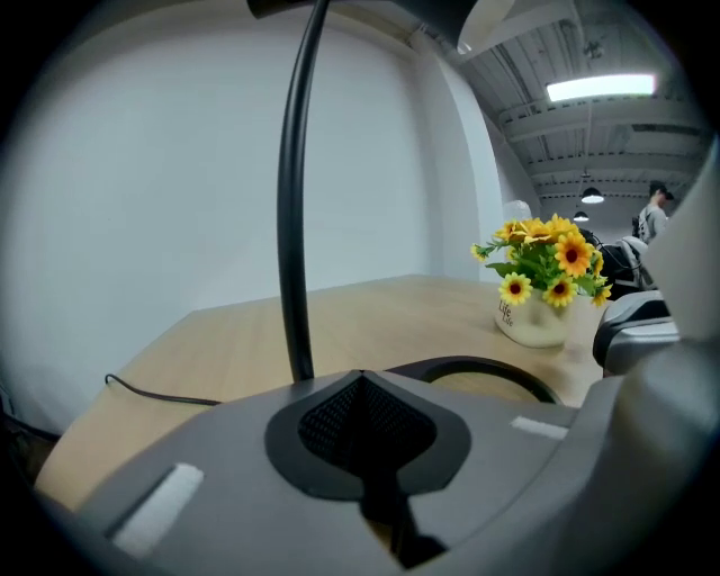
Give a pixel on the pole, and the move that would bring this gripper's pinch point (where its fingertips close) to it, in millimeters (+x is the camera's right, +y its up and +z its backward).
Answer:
[295, 191], offset (-37, 96, 42)

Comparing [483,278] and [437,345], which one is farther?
[483,278]

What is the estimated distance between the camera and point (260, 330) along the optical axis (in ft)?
1.016

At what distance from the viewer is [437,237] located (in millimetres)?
947

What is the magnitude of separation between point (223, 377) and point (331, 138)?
861 millimetres

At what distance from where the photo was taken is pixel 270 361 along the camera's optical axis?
20.7 centimetres

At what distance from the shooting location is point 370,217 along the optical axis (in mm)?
735

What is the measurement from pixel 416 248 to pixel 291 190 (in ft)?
2.952

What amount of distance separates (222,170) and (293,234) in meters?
0.692

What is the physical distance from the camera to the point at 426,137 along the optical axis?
0.828 metres

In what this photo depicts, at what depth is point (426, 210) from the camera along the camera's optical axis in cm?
88.6

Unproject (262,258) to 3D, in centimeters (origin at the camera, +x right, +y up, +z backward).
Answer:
(-34.9, 10.0, -55.3)

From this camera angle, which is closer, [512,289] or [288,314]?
[288,314]

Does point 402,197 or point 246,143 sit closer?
point 246,143

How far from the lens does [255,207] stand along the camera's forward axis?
1.676ft

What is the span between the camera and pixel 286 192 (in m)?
0.065

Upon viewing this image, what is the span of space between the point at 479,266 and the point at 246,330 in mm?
1053

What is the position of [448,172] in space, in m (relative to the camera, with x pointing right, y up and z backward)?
(0.521, 0.676, -0.834)
